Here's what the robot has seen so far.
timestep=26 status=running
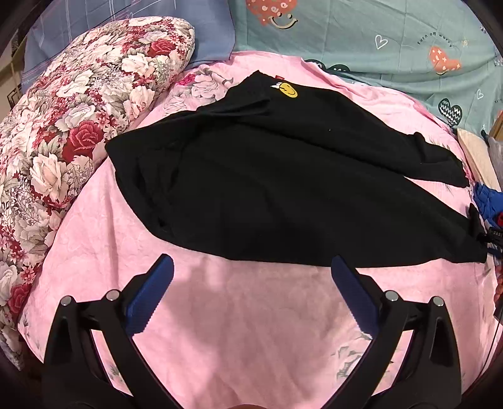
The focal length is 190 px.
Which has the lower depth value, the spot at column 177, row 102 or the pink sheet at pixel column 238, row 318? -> The pink sheet at pixel column 238, row 318.
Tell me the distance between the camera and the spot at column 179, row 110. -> 329 mm.
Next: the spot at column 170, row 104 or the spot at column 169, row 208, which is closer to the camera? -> The spot at column 169, row 208.
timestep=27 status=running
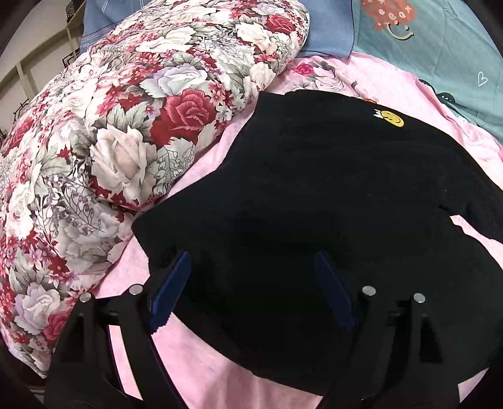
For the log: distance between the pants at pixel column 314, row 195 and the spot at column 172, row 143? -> 145 mm.
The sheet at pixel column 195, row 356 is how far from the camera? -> 112 mm.
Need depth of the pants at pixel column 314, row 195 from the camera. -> 156 mm.
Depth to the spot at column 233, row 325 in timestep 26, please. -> 144 mm.
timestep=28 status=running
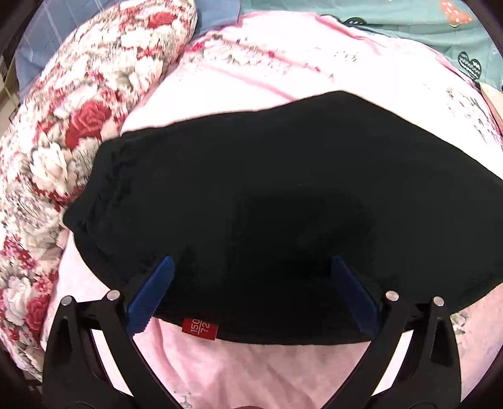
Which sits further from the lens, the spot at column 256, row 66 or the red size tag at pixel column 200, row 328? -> The spot at column 256, row 66.
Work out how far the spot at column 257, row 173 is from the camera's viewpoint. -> 146 mm.
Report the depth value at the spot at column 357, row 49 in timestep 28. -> 259 mm.
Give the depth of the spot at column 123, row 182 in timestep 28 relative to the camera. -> 152 mm.
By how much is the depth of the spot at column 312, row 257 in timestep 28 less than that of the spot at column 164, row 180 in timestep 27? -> 74 mm.
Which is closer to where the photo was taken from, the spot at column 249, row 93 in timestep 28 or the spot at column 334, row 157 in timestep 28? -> The spot at column 334, row 157 in timestep 28.
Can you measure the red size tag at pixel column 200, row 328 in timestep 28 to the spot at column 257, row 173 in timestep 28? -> 115 mm.
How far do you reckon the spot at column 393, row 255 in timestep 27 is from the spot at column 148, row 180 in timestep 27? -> 230 mm.
